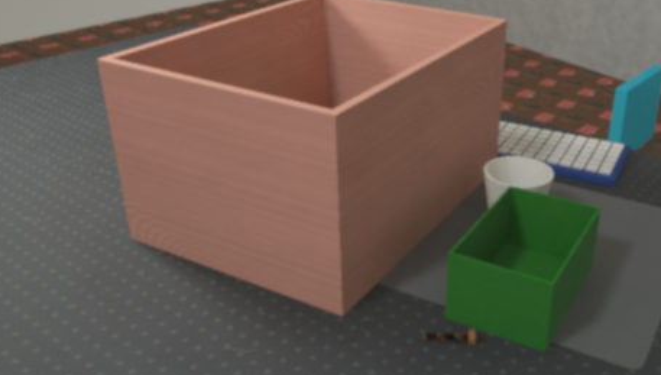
proximity winner the surface at <347, 246> vs the bin at <527, 248>	The surface at <347, 246>
distance between the surface at <347, 246> and the bin at <527, 248>	0.242 m
the surface at <55, 329> z-depth	0.744 m
the surface at <177, 251> distance from viewpoint	0.848 m
the surface at <531, 220> observed depth	0.800 m
viewer distance to the surface at <397, 207>	0.777 m
3D dist the surface at <531, 220> to the surface at <397, 207>	0.162 m
